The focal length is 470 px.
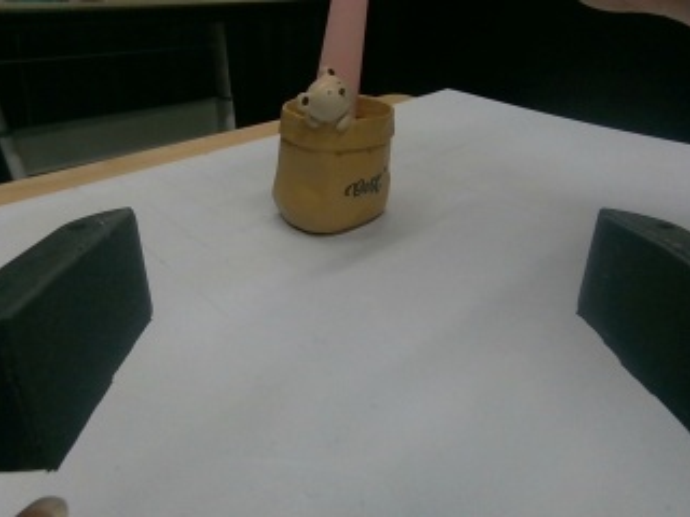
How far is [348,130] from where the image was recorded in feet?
0.952

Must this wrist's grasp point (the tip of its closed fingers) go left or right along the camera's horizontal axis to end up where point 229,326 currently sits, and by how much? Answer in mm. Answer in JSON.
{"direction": "left", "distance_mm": 64}

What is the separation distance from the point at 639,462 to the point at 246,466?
152mm

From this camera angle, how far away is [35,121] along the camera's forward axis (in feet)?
4.886

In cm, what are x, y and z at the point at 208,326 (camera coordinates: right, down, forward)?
(-7.1, 3.5, 24.1)

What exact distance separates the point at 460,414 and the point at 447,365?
29mm

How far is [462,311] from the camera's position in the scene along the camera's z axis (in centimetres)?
25.9

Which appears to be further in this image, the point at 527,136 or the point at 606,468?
the point at 527,136

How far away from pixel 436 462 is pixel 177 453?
0.100 metres

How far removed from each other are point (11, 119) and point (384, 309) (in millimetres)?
1655

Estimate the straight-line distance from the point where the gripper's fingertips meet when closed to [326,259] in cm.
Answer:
19.3

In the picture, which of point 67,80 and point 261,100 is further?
point 261,100

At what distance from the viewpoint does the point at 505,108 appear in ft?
2.060

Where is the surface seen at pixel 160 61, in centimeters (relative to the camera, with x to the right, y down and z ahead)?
(-66.6, -71.3, 168.0)

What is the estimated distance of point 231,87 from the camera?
1.854 m

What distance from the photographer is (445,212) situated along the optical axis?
1.182 ft

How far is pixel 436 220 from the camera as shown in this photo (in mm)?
349

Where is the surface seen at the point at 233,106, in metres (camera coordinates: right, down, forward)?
(-0.450, -0.617, 1.895)

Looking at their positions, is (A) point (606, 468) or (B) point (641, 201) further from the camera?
(B) point (641, 201)

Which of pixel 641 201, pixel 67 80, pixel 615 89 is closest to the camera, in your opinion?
pixel 641 201

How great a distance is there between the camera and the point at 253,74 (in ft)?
6.259

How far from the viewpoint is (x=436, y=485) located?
171mm

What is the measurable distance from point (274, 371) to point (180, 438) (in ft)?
0.163

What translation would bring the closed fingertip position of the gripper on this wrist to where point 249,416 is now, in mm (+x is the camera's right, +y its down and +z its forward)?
(-44, 70, 86)

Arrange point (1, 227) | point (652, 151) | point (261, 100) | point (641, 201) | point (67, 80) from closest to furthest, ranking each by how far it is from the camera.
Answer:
1. point (1, 227)
2. point (641, 201)
3. point (652, 151)
4. point (67, 80)
5. point (261, 100)

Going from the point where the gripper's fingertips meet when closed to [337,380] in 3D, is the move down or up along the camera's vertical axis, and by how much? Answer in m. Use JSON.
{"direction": "down", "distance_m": 0.060}

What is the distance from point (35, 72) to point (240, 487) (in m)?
1.709
